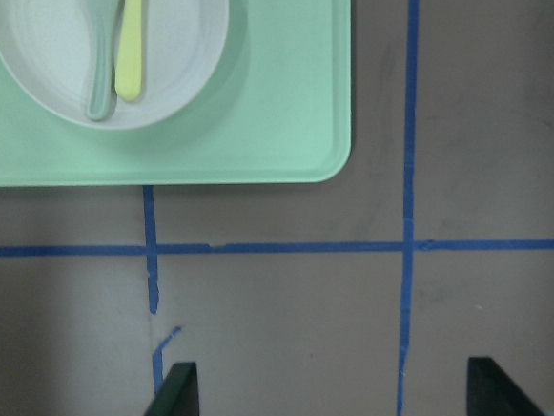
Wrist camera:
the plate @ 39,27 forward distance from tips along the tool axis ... 24 cm
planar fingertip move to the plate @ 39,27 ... 24 cm left and 19 cm up
